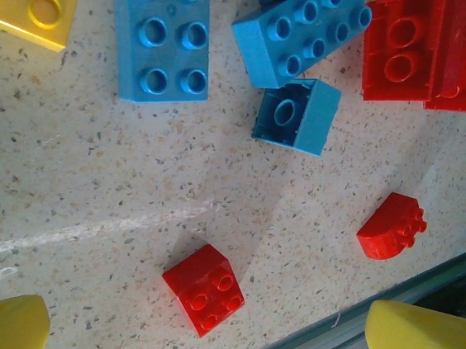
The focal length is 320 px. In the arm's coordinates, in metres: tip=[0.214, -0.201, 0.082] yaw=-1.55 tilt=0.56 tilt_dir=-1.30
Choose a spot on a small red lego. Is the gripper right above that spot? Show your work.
Small red lego: pixel (203, 289)
Spot straight below the gripper: (128, 226)
Gap right in the image: about 0.030 m
Gap up in the image: about -0.034 m
Image right, in the arm's axes = (cos(yaw), sin(yaw)) = (cos(-1.55), sin(-1.55)) = (0.021, -1.000)
Image up, in the arm's axes = (-sin(yaw), cos(yaw)) = (1.000, 0.021)
Move = gap right * image right + gap up * image up = 0.030 * (0.021, -1.000) + (-0.034) * (1.000, 0.021) = (-0.033, -0.031) m
Target = tip + move = (0.214, -0.201) + (-0.033, -0.031) = (0.181, -0.232) m
Length of the move = sqrt((-0.033)^2 + (-0.031)^2) = 0.045 m
Lined up (within 0.02 m)? 0.045 >= 0.02, so no
